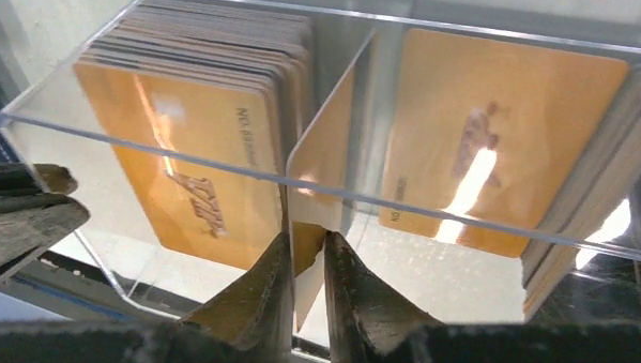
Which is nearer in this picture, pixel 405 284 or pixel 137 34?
pixel 137 34

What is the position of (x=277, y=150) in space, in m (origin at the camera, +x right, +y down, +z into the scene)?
(-0.011, -0.008, 0.120)

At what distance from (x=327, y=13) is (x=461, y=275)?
0.424 ft

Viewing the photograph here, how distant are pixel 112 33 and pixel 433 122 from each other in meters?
0.095

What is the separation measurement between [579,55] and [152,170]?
0.122m

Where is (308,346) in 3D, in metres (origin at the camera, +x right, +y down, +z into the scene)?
(-0.008, 0.115, 0.318)

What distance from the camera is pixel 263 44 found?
0.384 feet

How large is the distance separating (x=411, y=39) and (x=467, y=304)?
0.461ft

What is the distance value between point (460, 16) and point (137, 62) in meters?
0.082

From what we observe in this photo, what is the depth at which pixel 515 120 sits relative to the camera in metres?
0.133

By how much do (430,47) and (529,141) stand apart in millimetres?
41

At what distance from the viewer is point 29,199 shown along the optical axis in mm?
114

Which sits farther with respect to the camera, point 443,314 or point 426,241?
point 443,314

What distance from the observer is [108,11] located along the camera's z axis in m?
0.151

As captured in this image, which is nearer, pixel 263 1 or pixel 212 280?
pixel 263 1

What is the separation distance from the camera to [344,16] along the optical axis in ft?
0.417

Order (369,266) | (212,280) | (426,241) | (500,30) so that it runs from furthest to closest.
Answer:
(212,280) → (369,266) → (426,241) → (500,30)

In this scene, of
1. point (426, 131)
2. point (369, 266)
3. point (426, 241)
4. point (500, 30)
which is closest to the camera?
point (500, 30)

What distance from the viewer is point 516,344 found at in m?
0.033

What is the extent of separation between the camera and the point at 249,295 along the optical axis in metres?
0.091

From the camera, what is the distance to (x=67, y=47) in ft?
0.554

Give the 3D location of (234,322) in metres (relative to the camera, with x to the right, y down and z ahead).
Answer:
(-0.014, 0.024, 0.076)

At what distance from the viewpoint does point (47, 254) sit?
337 mm
